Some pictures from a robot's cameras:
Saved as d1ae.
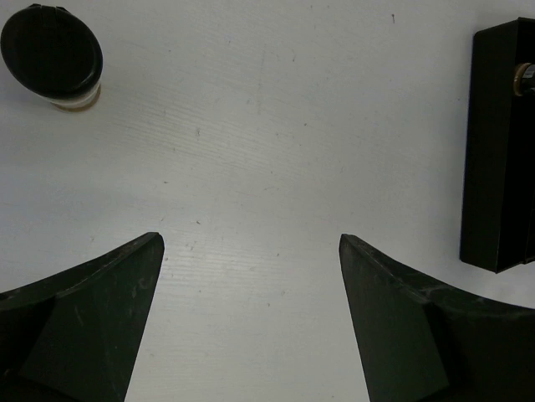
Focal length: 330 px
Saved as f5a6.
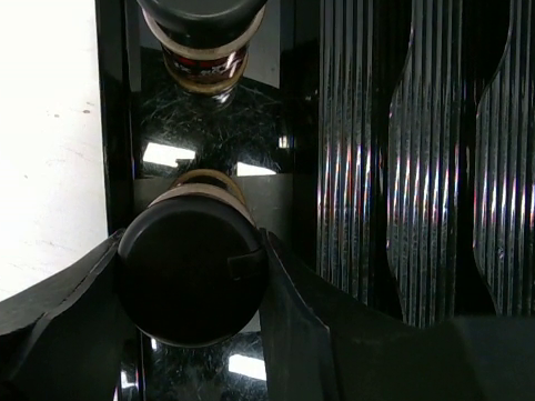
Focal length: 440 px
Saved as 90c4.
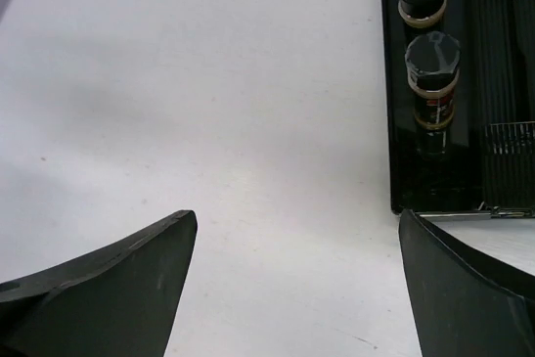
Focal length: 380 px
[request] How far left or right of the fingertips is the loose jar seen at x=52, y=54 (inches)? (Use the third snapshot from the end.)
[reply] Looks like 3.6 inches left.
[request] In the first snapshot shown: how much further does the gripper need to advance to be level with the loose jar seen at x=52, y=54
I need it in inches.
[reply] Estimated 2.5 inches.
